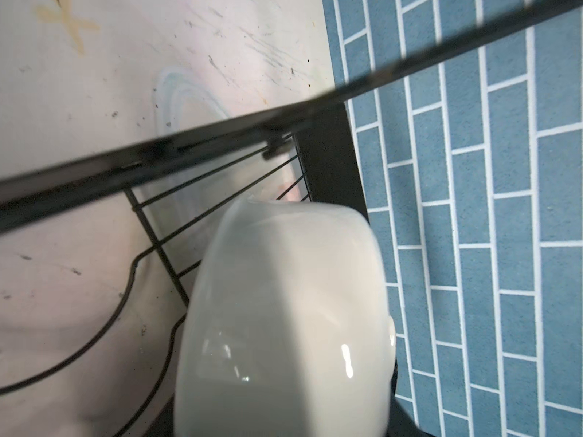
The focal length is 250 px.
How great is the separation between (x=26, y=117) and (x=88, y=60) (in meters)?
0.039

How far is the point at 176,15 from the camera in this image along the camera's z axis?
0.159 meters

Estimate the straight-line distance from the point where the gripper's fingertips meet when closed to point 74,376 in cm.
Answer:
8.6

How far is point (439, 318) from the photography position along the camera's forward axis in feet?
1.336

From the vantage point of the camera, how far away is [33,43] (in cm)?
9.9

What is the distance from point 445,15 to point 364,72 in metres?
0.106

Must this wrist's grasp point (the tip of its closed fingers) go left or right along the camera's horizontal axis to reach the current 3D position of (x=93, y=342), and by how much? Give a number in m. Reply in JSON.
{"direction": "left", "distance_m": 0.082}

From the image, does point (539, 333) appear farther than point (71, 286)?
Yes

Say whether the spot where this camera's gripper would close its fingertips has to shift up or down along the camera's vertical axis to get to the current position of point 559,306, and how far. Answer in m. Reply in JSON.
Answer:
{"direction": "down", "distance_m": 0.050}

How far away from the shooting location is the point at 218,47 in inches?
7.35

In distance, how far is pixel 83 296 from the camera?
0.337ft

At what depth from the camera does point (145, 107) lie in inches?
5.31

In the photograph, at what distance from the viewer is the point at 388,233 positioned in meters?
0.421

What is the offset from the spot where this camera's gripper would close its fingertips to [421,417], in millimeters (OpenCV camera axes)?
(246, 290, 366)

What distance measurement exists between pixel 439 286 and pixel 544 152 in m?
0.204

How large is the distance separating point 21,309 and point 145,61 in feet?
0.421

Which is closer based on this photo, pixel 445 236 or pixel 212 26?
pixel 212 26

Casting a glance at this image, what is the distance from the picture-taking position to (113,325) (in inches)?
4.35

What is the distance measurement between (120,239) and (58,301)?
0.034 m

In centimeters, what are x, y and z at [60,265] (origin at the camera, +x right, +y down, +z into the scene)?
(-9.8, 1.8, 9.7)

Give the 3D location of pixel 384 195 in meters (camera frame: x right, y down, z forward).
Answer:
(0.150, -0.035, 0.413)

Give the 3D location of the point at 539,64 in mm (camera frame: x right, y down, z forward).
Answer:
(276, -162, 301)

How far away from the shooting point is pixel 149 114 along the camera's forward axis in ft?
0.449

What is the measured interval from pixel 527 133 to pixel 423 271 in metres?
0.209

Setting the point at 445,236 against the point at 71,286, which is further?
the point at 445,236

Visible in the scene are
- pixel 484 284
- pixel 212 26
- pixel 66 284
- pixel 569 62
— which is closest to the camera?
pixel 66 284

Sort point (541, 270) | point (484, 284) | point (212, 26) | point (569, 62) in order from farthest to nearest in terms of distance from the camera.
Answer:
point (484, 284)
point (541, 270)
point (569, 62)
point (212, 26)
